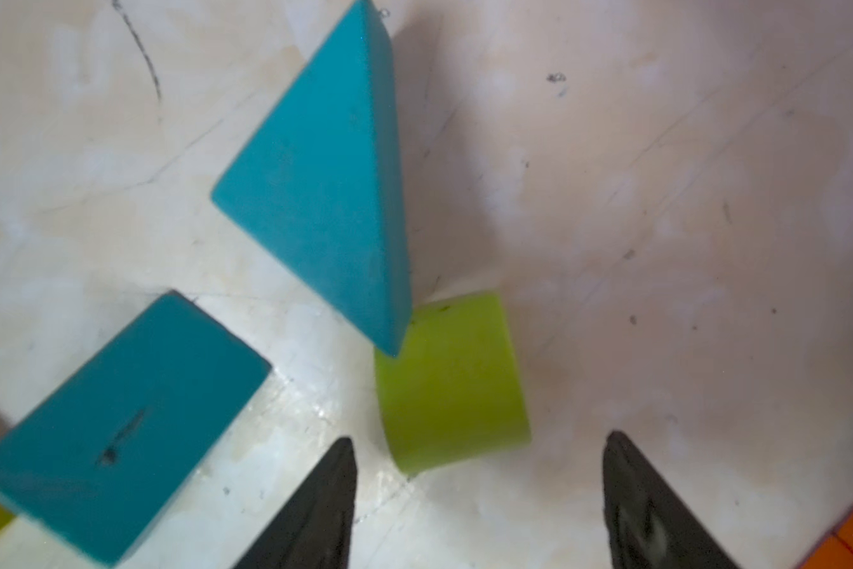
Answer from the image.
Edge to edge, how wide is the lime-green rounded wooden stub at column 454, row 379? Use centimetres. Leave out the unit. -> 3.0
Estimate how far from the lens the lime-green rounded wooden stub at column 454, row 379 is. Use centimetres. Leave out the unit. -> 8.9
